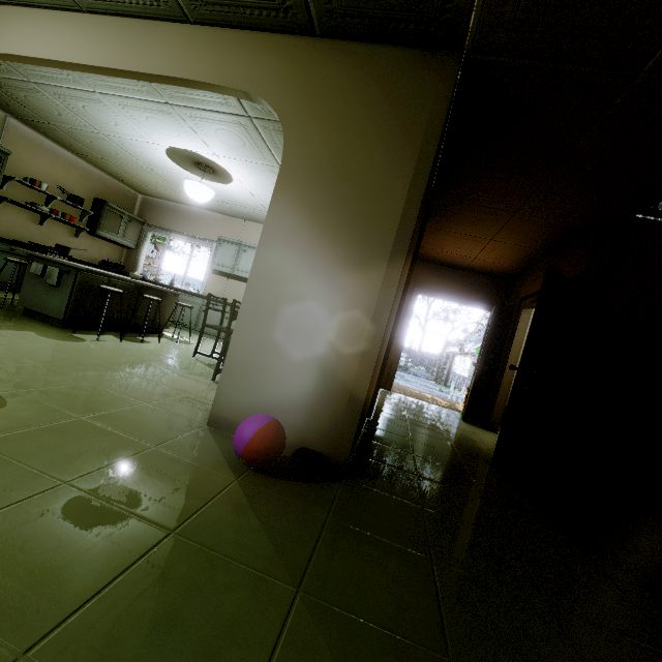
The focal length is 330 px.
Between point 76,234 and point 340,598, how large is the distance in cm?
848

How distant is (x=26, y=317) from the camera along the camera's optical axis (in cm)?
411

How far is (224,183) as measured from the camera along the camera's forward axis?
5.68m

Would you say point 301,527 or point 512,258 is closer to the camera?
point 301,527

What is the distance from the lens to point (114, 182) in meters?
7.50

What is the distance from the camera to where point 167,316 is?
5660mm

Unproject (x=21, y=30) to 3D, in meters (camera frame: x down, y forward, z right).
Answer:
(-2.55, 2.81, -2.63)

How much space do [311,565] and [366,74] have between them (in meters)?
2.79

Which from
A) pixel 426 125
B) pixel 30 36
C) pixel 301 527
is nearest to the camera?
pixel 301 527

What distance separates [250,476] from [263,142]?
12.2 ft

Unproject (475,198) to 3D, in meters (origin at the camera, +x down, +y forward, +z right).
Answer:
(-1.53, 3.82, 1.67)

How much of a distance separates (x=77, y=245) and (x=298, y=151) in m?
7.11

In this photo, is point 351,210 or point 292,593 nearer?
point 292,593

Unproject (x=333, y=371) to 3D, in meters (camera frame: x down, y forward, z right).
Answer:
(0.27, 2.15, 0.02)

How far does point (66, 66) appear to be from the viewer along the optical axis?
2777mm

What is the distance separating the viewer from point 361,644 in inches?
38.6

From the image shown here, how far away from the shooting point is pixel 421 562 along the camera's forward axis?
1458 mm

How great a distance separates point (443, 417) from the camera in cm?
551

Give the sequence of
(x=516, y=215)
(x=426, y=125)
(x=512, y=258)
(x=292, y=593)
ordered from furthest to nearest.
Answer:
(x=512, y=258), (x=516, y=215), (x=426, y=125), (x=292, y=593)

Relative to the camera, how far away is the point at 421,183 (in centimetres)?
211

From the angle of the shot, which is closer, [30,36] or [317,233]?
[317,233]

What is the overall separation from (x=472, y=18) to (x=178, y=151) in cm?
435

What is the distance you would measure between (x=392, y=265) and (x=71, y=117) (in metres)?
5.57
